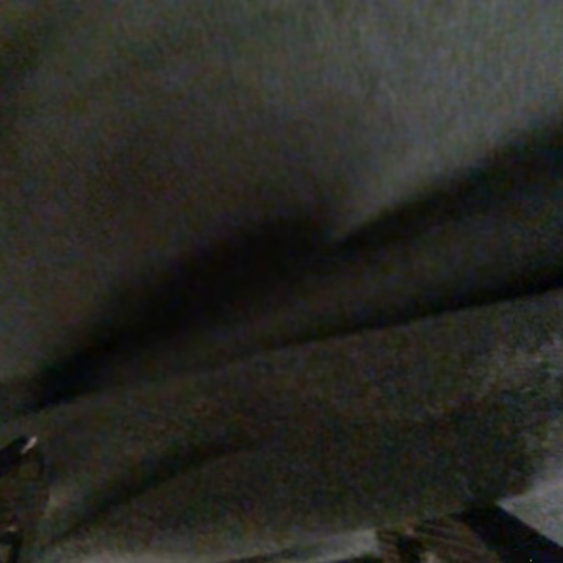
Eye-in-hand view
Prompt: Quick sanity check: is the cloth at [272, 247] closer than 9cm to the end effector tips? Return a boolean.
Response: true

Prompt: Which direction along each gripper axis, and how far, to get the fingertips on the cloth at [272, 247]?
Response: right 1.3cm, up 3.6cm, forward 2.1cm

